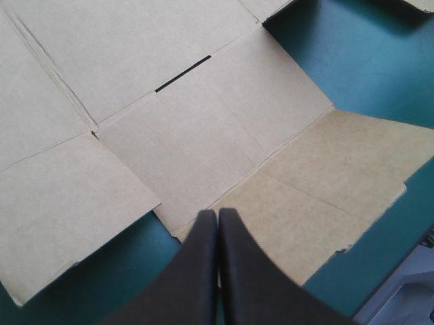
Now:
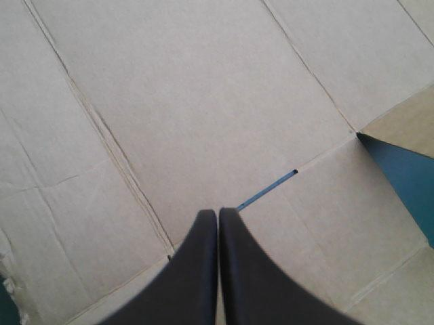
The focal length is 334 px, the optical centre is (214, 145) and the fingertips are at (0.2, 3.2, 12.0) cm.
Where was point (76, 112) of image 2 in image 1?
out of view
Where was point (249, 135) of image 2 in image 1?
[164, 30]
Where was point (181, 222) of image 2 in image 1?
[103, 104]
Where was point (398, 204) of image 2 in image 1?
[304, 77]
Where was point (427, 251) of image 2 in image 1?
[334, 113]
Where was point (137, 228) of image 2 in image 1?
[60, 110]
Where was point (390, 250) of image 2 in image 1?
[300, 114]
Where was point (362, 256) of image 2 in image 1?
[274, 121]
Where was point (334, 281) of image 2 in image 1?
[250, 142]
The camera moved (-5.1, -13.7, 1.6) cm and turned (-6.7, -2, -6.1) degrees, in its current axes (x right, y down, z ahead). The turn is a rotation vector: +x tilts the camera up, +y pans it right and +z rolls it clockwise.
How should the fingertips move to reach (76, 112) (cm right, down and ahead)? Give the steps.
Match in image 1: out of view, so can't triangulate
Depth by eye ~ 27.3 cm
Right of the camera ~ -11.1 cm
Down from the camera ~ -2.7 cm
From the fingertips = (right, down, depth) - fingertips = (-11.1, -2.7, 27.3) - (0.2, 3.2, 12.0) = (-11.3, -5.9, 15.3) cm
Between the fingers? no
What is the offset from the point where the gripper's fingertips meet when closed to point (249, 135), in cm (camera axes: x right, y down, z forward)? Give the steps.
Match in image 1: (164, 30)
Lens distortion: small
Corrected for the turn = (164, 30) rotated by (6.7, 2, 6.1) degrees = (189, -19)
Parallax in y = -19 - 135 = -154 px
Pixels from centre = -19 - 145 = -164 px
Depth = (focal length * move down - pixels from centre * move ahead) / parallax = (334 * (-13.7) - (-164) * 1.6) / (-154) = (-4575.8 - (-262.4)) / (-154) = -4313.4 / (-154) = 28.0 cm
Right of the camera = (x - centre x) * depth / focal length = (249 - 214) * 28.0 / 334 = 2.9 cm
Down from the camera = (y - centre y) * depth / focal length = (135 - 145) * 28.0 / 334 = -0.8 cm
From the fingertips = (right, down, depth) - fingertips = (2.9, -0.8, 28.0) - (0.2, 3.2, 12.0) = (2.7, -4.0, 16.0) cm
Between the fingers? no
